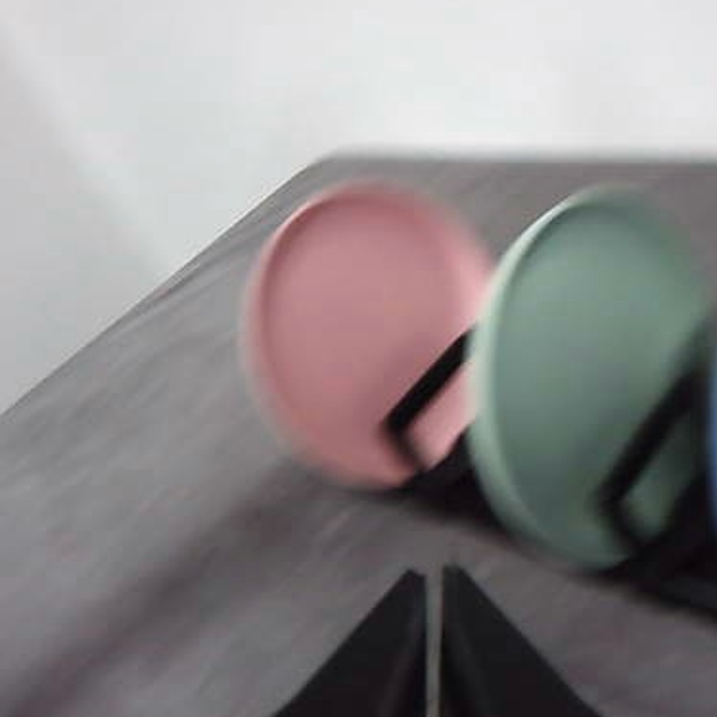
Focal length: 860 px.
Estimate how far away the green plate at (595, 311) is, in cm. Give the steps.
Physical size ≈ 18.9 cm
Opposite edges: (517, 534), (639, 199)
Size in the image = √((639 - 517)² + (534 - 199)²) = 357 px
Distance = focal length · physical size / size in the image = 860 · 18.9 / 357 = 45.5 cm
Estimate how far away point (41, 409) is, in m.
0.882
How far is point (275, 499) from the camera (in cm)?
65.1
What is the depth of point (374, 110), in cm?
104.8
